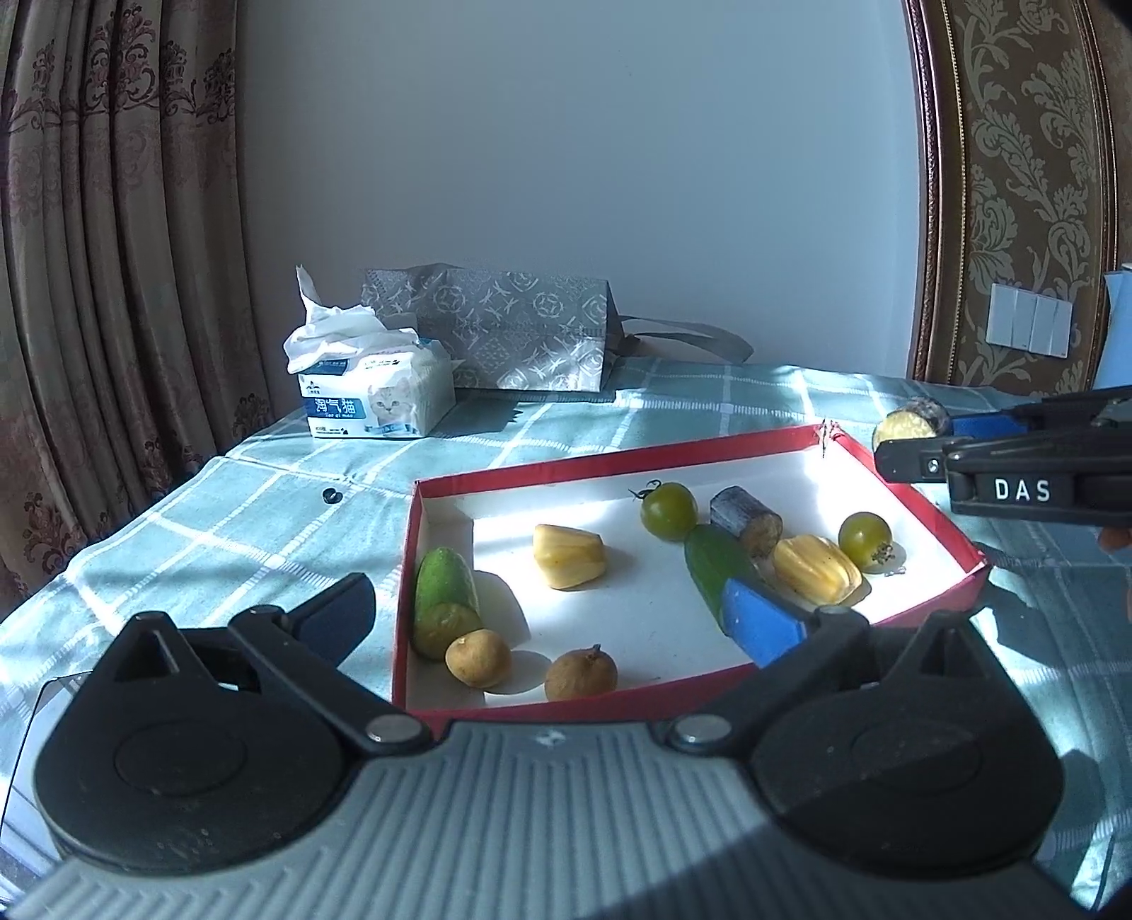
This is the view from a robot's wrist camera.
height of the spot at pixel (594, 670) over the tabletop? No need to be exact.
It's 3 centimeters up.
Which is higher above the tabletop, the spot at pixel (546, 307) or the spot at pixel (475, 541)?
It's the spot at pixel (546, 307).
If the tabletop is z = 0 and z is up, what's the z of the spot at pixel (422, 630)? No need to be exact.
Its height is 3 centimeters.
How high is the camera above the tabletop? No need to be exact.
It's 20 centimeters up.
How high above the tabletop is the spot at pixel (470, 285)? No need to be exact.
Its height is 12 centimeters.
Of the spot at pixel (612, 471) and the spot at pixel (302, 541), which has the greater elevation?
The spot at pixel (612, 471) is higher.
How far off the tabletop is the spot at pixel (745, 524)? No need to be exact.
Its height is 3 centimeters.
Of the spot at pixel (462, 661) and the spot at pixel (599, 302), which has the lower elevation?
It's the spot at pixel (462, 661).
